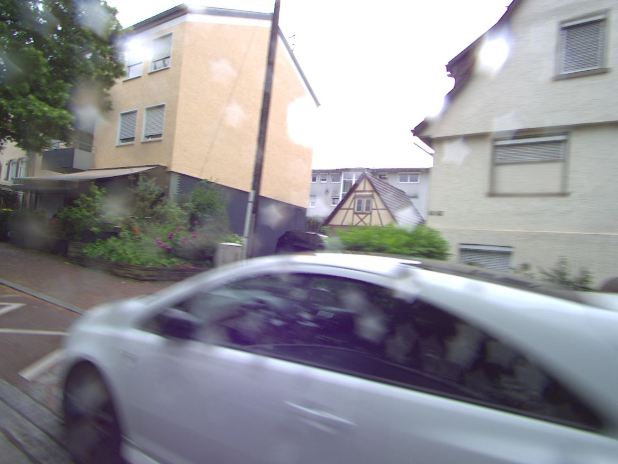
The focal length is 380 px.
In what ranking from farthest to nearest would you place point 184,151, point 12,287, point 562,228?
point 184,151 > point 562,228 > point 12,287

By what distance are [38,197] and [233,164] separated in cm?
1227

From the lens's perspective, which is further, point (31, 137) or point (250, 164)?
point (250, 164)

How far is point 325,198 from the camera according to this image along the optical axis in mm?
41884

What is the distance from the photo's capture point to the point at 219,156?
1656 centimetres

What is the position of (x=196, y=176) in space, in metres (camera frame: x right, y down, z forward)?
(-4.62, -2.20, 15.60)

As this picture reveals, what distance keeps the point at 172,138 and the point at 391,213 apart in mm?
13844

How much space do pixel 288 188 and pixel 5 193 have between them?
604 inches

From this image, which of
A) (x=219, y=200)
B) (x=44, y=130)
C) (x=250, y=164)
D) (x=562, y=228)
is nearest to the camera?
(x=562, y=228)

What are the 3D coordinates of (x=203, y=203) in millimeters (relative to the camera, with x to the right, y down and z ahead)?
(-3800, -992, 13620)

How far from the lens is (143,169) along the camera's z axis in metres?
14.5

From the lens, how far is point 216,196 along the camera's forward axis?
1440cm

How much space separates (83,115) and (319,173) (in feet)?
106

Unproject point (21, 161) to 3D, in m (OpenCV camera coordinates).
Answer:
(-17.18, -4.06, 22.48)

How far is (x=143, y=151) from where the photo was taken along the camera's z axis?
15652 mm

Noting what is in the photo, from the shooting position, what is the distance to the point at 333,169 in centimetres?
4108

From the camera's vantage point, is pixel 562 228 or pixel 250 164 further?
pixel 250 164

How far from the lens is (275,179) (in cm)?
1989

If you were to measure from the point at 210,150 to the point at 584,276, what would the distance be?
44.0 feet

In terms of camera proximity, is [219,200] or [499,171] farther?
[219,200]

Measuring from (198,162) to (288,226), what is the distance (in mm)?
7007

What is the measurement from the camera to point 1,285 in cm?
688

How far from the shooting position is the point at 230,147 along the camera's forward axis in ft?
56.1
